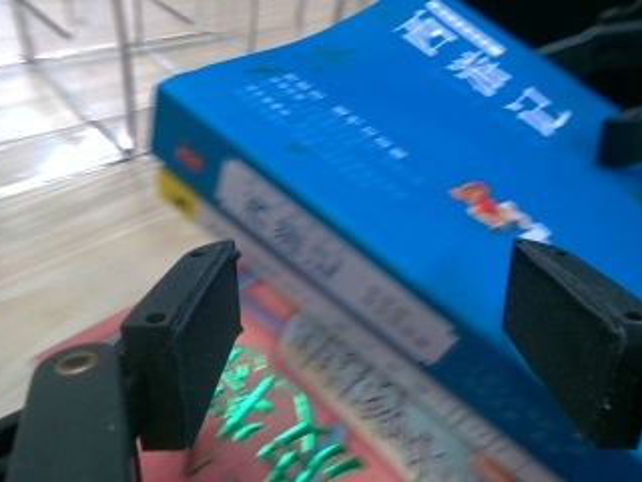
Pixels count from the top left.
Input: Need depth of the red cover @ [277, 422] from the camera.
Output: 125 mm
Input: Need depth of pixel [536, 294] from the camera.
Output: 83 mm
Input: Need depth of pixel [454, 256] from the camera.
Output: 110 mm
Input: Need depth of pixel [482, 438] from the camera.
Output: 126 mm
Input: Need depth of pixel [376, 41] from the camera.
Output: 190 mm
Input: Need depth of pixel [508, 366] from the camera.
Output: 95 mm
